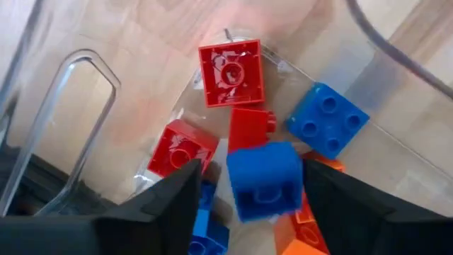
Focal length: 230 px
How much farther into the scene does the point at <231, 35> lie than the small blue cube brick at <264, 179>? 1.6 inches
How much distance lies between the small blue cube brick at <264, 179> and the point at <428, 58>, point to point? 4.9 inches
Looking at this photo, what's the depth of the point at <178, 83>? 5.9 inches
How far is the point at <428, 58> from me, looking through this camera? 5.2 inches
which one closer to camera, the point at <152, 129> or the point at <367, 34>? The point at <367, 34>
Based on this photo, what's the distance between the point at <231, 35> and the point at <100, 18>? 3.3 inches
